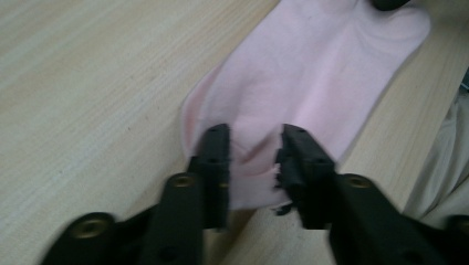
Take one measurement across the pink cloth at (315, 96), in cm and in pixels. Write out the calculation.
Physical size ≈ 7.9 cm
Endpoints: (252, 33), (355, 136)
Size in pixels = √((355 - 252)² + (136 - 33)²) = 146 px
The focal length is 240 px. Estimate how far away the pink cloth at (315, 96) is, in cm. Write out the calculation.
Distance = focal length · physical size / size in pixels = 240 · 7.9 / 146 = 13.0 cm
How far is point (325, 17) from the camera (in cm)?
14.6
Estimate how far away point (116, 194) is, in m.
0.11
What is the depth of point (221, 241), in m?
0.11
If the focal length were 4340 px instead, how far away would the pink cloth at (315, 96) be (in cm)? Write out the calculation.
Distance = focal length · physical size / size in pixels = 4340 · 7.9 / 146 = 234.8 cm
